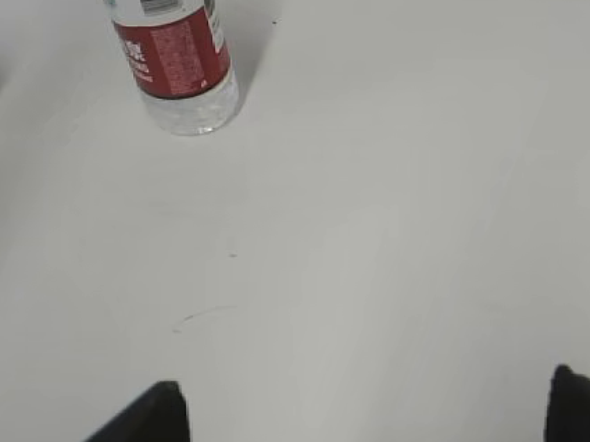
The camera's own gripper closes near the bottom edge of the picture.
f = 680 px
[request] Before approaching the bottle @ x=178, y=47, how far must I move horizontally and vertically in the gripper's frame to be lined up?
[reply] left by 103 millimetres, then up by 31 millimetres
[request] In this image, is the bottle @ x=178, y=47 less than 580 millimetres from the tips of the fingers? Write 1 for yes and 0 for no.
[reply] 1
